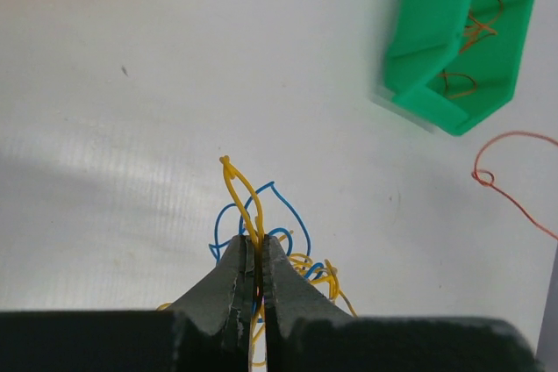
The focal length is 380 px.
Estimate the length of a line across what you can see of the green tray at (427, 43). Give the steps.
Physical span ≈ 13.4 cm
Opposite edges: (394, 36), (519, 64)
Span in pixels = √((519 - 394)² + (64 - 36)²) = 128 px
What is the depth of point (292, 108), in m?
0.33
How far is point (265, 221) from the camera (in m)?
0.33
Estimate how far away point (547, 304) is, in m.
0.73
